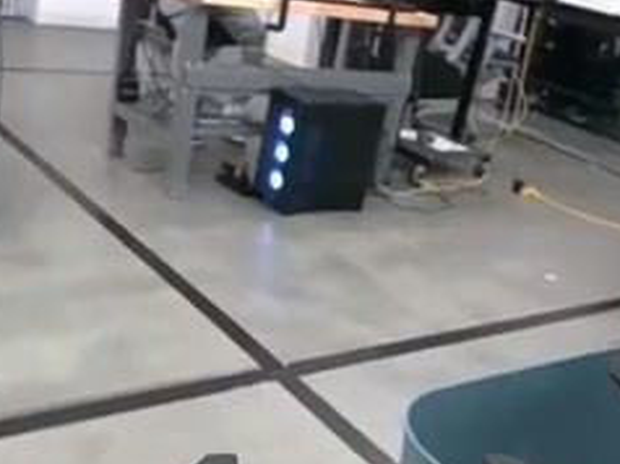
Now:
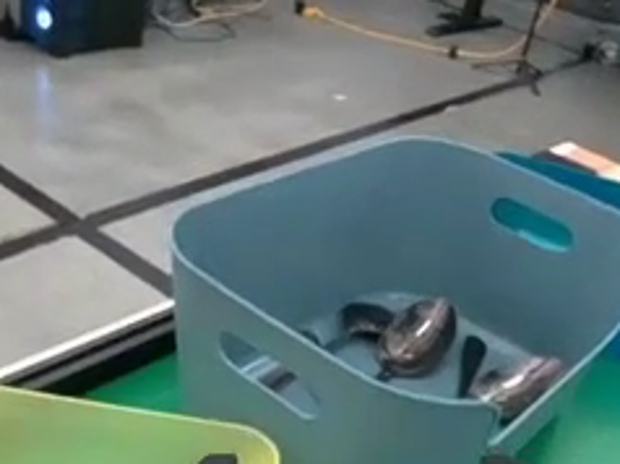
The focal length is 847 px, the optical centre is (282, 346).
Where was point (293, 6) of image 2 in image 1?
[511, 185]
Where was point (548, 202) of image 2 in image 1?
out of view
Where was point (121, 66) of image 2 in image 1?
[339, 227]
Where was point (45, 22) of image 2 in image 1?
[277, 182]
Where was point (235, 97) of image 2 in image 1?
[446, 267]
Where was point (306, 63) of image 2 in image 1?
[519, 240]
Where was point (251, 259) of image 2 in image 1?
[473, 446]
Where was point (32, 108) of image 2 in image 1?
[253, 257]
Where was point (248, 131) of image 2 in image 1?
[455, 300]
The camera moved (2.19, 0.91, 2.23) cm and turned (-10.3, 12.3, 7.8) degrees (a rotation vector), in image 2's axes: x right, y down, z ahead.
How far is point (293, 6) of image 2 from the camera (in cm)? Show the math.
Match in image 1: (511, 185)
Lens distortion: small
Corrected for the turn = (511, 185) rotated by (10.3, -12.3, -7.8) degrees = (296, 9)
Disparity in x = 296 - 293 = 3 px, too small to triangulate
Depth by eye ~ 420.9 cm
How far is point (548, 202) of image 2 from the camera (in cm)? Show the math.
Match in image 1: out of view, so can't triangulate
Depth by eye ~ 52.5 cm
